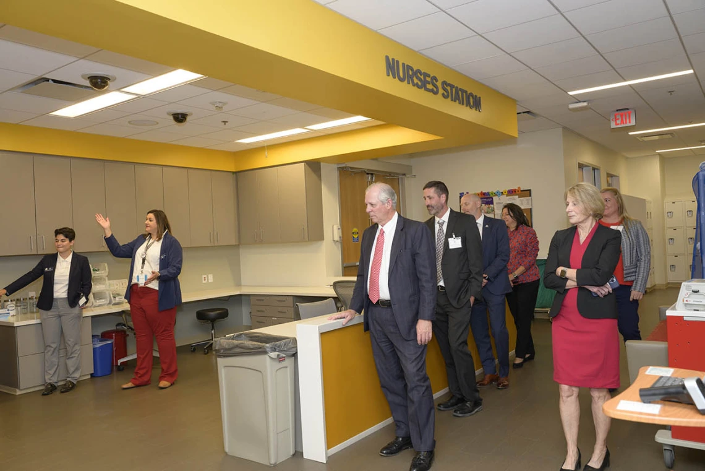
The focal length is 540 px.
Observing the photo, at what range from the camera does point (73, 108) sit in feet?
18.1

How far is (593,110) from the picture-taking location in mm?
7285

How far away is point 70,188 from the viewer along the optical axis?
6535 mm

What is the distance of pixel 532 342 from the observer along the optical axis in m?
6.00

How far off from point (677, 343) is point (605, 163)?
8.47 meters

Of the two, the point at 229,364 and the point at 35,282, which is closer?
the point at 229,364

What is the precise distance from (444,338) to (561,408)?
54.1 inches

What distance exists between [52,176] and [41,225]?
593 mm

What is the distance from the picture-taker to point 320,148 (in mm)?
7672

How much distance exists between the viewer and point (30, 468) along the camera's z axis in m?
3.81

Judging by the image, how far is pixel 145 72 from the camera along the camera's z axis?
4473 millimetres

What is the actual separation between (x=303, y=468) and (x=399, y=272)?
142cm

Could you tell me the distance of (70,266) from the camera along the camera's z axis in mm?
5992

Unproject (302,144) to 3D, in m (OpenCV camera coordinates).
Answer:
(-0.72, -1.32, 7.84)

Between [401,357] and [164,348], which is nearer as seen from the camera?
[401,357]

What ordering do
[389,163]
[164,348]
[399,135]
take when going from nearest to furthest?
1. [164,348]
2. [399,135]
3. [389,163]

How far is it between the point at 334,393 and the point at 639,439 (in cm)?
207

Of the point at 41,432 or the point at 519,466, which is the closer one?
the point at 519,466

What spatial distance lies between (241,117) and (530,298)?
3.80 m

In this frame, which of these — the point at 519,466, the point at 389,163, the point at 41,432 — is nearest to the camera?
the point at 519,466

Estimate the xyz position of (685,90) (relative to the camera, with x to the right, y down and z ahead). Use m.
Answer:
(4.03, -1.75, 6.53)

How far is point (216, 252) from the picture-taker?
28.8 ft

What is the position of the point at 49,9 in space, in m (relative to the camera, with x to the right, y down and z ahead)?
(-1.45, -1.08, 2.58)
